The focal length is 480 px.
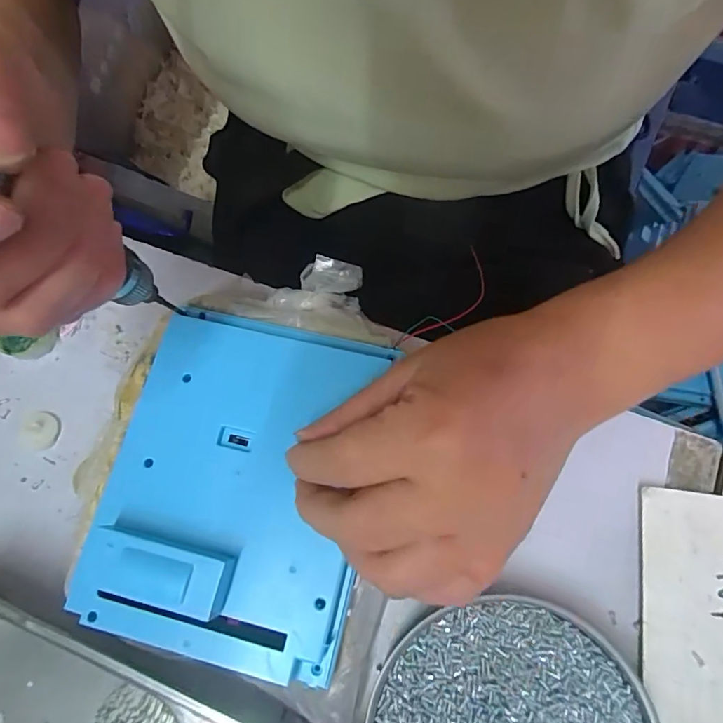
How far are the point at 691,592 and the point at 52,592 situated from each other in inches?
13.81

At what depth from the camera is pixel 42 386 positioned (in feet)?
0.986

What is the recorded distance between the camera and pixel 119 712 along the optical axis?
0.811ft

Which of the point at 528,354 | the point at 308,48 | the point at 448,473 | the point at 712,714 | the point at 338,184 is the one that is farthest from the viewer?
the point at 338,184

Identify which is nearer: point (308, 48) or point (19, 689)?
point (308, 48)

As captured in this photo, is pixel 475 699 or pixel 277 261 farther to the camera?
pixel 277 261

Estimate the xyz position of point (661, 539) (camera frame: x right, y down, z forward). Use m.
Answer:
(0.160, 0.095, 0.255)

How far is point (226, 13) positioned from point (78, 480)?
0.229 meters

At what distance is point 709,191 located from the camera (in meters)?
0.680

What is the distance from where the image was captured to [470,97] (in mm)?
216

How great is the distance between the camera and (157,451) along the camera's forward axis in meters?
0.229

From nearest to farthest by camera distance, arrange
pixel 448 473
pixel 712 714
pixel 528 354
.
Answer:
pixel 448 473, pixel 528 354, pixel 712 714

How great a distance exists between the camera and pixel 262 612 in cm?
20.6

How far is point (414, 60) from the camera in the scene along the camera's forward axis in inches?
8.19

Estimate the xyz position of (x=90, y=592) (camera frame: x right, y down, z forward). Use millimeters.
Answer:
(-122, 104, 211)

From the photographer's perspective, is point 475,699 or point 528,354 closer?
point 528,354

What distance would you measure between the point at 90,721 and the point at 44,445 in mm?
152

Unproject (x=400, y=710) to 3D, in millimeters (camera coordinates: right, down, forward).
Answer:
(19, 172, 233)

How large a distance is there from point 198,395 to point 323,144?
147mm

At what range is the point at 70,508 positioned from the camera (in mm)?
281

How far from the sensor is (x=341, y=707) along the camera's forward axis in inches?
8.63

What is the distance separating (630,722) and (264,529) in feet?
0.647

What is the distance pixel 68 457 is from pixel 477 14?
1.025 feet
